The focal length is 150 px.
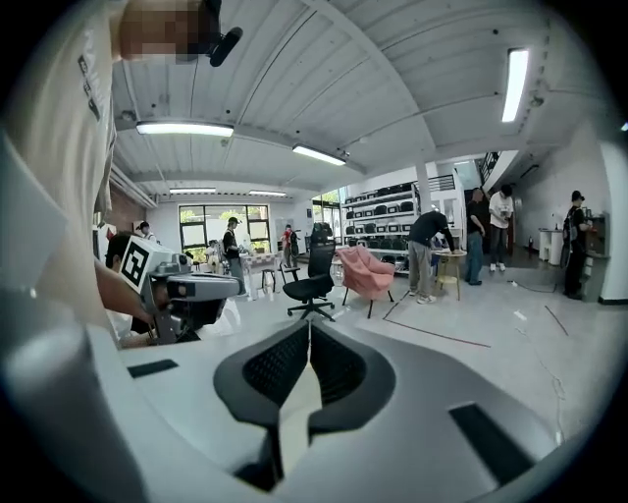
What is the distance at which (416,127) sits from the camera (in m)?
1.798

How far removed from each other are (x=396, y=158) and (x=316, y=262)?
3.304 meters

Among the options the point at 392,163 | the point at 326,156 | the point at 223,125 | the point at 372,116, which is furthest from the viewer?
the point at 392,163

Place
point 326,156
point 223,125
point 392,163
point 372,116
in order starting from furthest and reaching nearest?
1. point 392,163
2. point 326,156
3. point 372,116
4. point 223,125

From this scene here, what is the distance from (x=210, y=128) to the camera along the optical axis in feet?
4.210

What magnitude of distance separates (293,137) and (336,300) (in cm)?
294.1

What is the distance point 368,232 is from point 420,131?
246.0cm

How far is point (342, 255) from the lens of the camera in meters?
2.098

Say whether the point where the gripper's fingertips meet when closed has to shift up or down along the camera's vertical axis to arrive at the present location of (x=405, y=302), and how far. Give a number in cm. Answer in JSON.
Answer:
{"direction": "down", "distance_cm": 75.9}

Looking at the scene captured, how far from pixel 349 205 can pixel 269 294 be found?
3.031 meters

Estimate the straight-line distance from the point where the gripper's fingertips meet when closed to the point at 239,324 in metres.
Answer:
2.172

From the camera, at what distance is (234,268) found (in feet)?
8.337

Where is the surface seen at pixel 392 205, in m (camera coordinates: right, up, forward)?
(1.847, 0.964, 3.040)

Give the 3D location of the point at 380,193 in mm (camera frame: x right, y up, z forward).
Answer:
(1660, 1333, 3262)

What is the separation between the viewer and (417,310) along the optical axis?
65.62 inches

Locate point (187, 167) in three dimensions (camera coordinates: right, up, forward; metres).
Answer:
(-2.800, 1.842, 2.548)

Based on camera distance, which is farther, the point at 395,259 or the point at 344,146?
the point at 395,259

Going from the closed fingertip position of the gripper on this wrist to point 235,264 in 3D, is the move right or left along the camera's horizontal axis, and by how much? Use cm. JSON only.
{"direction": "left", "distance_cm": 136.5}

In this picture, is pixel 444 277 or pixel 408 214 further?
pixel 408 214

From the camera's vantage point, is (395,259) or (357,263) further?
(395,259)

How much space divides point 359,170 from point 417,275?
2.936m

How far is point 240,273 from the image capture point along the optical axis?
2.617m

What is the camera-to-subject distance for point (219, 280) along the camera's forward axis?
194 mm

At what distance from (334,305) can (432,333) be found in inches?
51.01

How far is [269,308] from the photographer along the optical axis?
222.8cm

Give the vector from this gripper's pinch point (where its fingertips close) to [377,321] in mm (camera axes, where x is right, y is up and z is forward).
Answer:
(816, -844, 1517)

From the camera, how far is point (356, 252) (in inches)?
92.23
